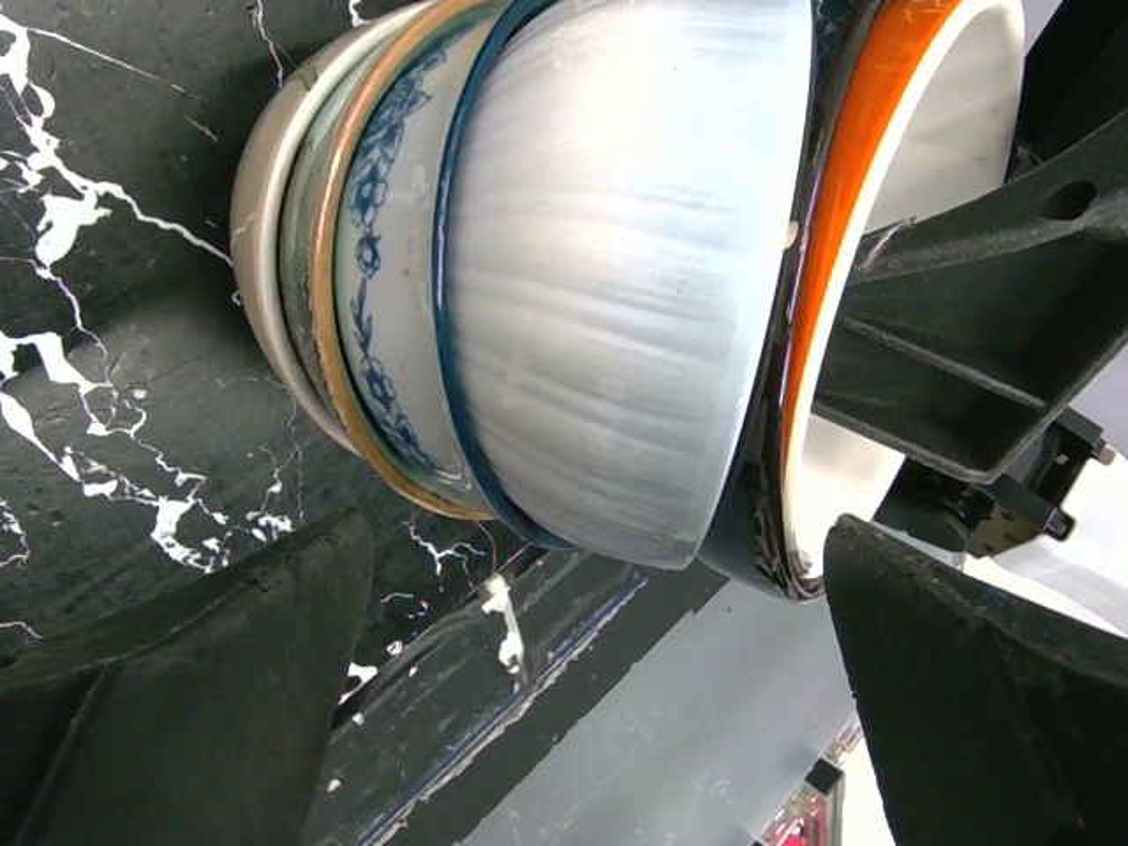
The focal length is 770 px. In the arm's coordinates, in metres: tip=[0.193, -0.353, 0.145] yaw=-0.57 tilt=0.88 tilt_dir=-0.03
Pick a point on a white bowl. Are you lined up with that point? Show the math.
White bowl: pixel (633, 140)
Spot straight below the gripper: (594, 521)
Error right in the picture ≈ -0.003 m
Error up in the picture ≈ 0.070 m
Picture right, in the arm's axes = (cos(yaw), sin(yaw)) = (cos(-0.57), sin(-0.57)) = (0.842, -0.540)
Picture up, in the arm's axes = (-sin(yaw), cos(yaw)) = (0.540, 0.842)
Move = error right × picture right + error up × picture up = -0.003 × (0.842, -0.540) + 0.070 × (0.540, 0.842) = (0.035, 0.061) m
Goal = tip + move = (0.193, -0.353) + (0.035, 0.061) = (0.228, -0.292) m
Distance to move = √(0.035² + 0.061²) = 0.070 m
Lined up (within 0.02 m)? 0.070 ≥ 0.02, so no
